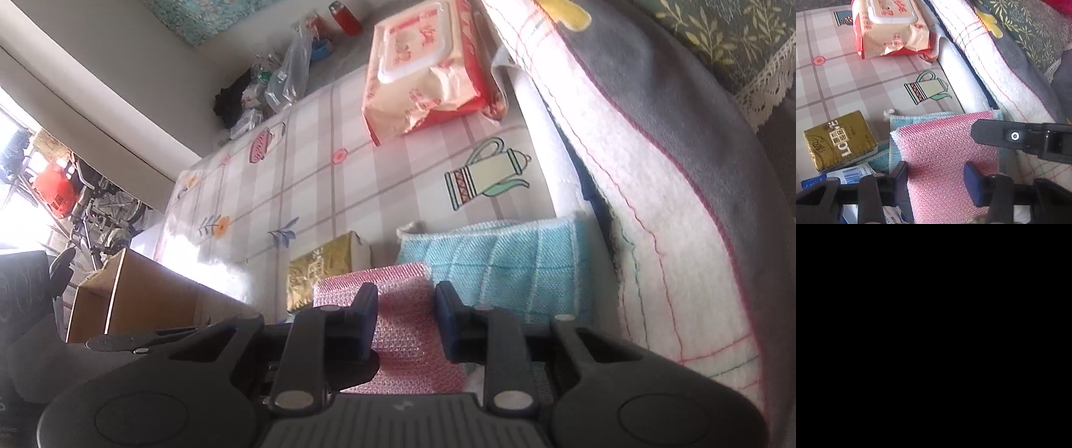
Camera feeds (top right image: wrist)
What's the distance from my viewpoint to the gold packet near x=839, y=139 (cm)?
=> 21.4
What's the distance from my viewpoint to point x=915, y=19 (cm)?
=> 32.3
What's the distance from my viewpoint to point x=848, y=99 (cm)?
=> 27.8
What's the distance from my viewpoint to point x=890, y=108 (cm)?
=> 29.1
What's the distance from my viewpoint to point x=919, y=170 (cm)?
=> 14.8
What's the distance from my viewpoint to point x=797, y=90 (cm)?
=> 26.0
